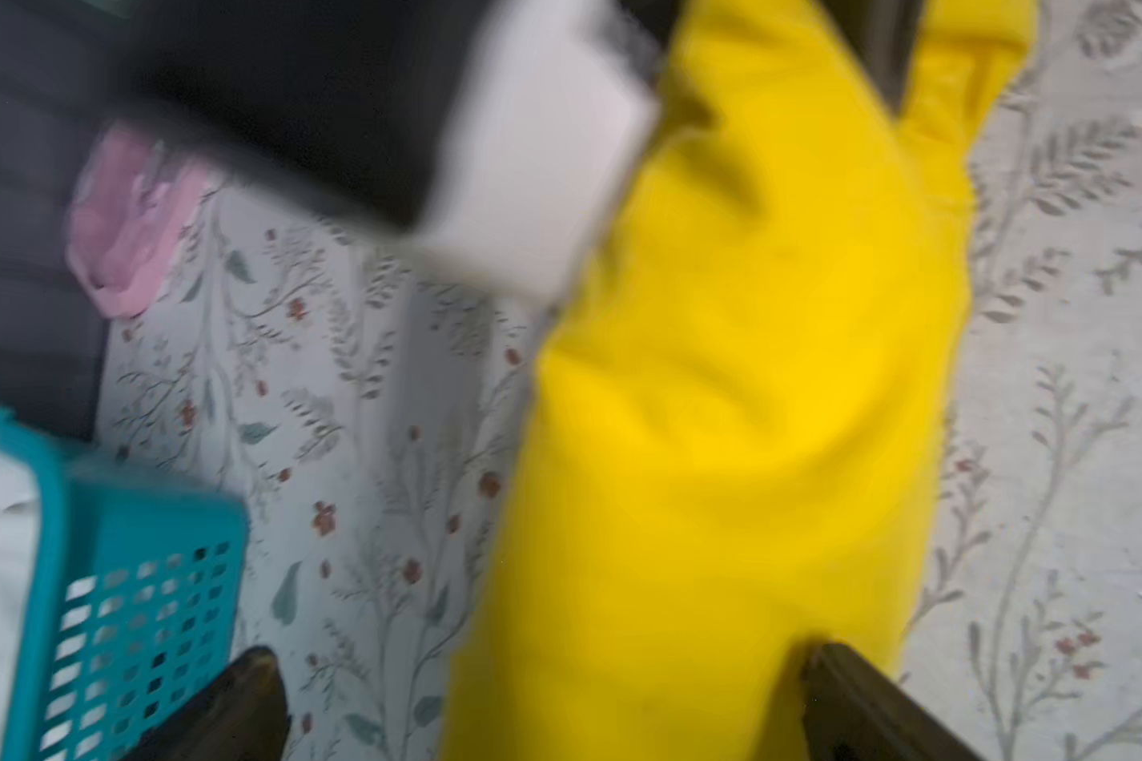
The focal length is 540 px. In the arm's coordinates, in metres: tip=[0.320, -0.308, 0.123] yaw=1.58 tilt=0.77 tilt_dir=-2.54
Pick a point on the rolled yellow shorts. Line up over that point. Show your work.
Rolled yellow shorts: at (728, 428)
Spot straight below the gripper: (689, 561)
Offset right in the image ≈ 0.033 m
Offset up in the image ≈ 0.039 m
Image right, in the arm's axes = (cos(yaw), sin(yaw)) = (cos(1.58), sin(1.58)) = (-0.009, 1.000)
Image up, in the arm's axes = (-sin(yaw), cos(yaw)) = (-1.000, -0.009)
Move = offset right × image right + offset up × image up = 0.033 × (-0.009, 1.000) + 0.039 × (-1.000, -0.009) = (-0.039, 0.033) m
Goal = tip + move = (0.320, -0.308) + (-0.039, 0.033) = (0.281, -0.275) m
Distance to move = √((-0.039)² + 0.033²) = 0.051 m
Lined up to begin with (within 0.02 m)? 0.051 ≥ 0.02, so no
